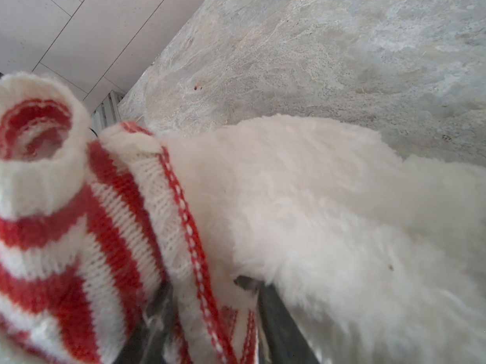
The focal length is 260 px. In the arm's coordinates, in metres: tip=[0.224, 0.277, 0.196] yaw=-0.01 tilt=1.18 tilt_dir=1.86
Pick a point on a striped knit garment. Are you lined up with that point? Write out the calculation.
Striped knit garment: pixel (38, 260)
Where the gripper would land if lowered straight down: (206, 298)
Offset right in the picture ≈ -0.010 m
Offset up in the picture ≈ 0.003 m
Picture right, in the arm's axes = (cos(yaw), sin(yaw)) = (cos(-0.01), sin(-0.01)) = (1.000, -0.010)
Picture up, in the arm's axes = (-sin(yaw), cos(yaw)) = (0.010, 1.000)
Move = offset right × picture right + offset up × picture up = -0.010 × (1.000, -0.010) + 0.003 × (0.010, 1.000) = (-0.010, 0.003) m
New position = tip + move = (0.224, 0.277) + (-0.010, 0.003) = (0.214, 0.280) m
Length of the move = √((-0.010)² + 0.003²) = 0.010 m
Lined up (within 0.02 m)? 0.010 < 0.02, so yes
